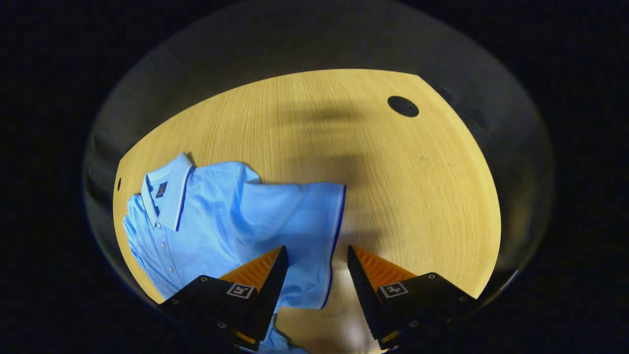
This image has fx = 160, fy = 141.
Q1. Which lies at a shorter distance from the camera: the point at (373, 279) or the point at (301, 81)?
A1. the point at (373, 279)

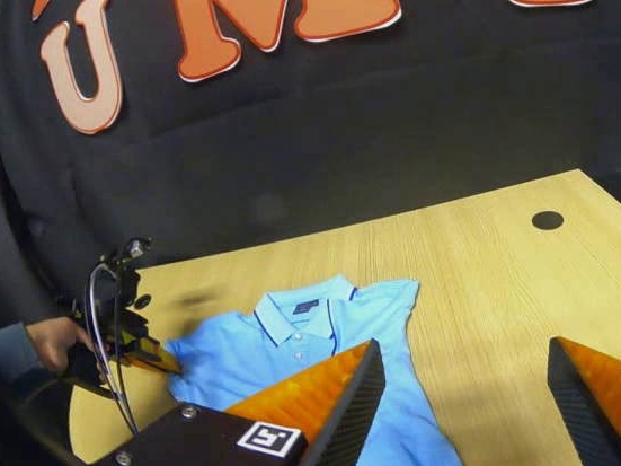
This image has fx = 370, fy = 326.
Q2. Which lies at a shorter distance from the camera: the point at (433, 256) or the point at (319, 35)?
A2. the point at (319, 35)

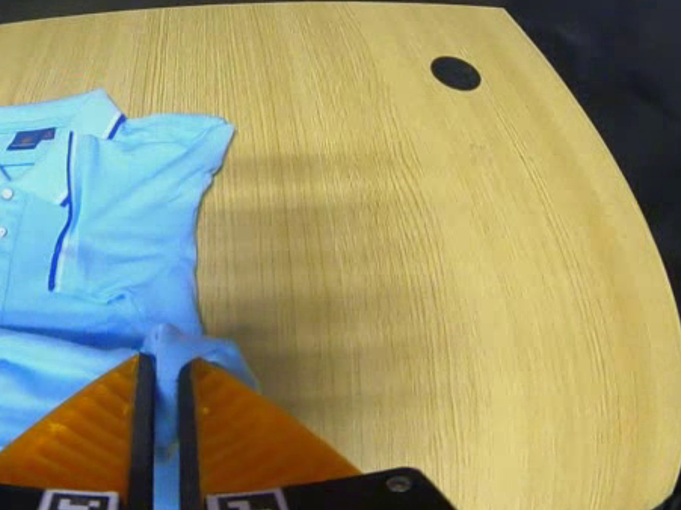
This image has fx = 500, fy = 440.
Q3. Which lies at a shorter distance from the camera: the point at (444, 242) or the point at (328, 388)?
A3. the point at (328, 388)

